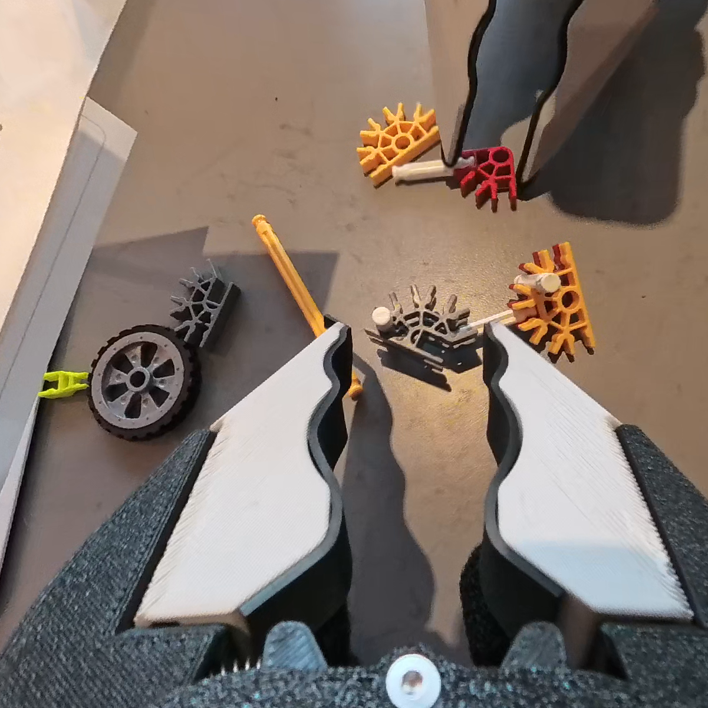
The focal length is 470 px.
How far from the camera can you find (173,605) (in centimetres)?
6.5

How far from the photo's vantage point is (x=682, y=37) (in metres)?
0.18

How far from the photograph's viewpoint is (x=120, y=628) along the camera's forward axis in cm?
6.4

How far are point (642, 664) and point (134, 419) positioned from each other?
0.608 feet

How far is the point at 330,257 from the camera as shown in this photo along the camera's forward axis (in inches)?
7.84

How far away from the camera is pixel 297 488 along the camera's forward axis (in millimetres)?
81

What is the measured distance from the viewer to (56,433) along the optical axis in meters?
0.21

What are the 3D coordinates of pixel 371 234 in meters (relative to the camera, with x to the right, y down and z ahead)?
(0.009, -0.048, 0.197)

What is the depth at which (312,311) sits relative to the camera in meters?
0.19

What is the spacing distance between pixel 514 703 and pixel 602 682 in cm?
1.0

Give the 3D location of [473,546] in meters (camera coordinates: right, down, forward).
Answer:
(0.042, 0.066, 0.155)

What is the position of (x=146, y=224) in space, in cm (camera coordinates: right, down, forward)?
(-8.6, -5.5, 22.7)

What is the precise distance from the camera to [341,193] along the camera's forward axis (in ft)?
0.68

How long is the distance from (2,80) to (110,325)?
0.14 m

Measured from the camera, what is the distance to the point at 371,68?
0.716 feet
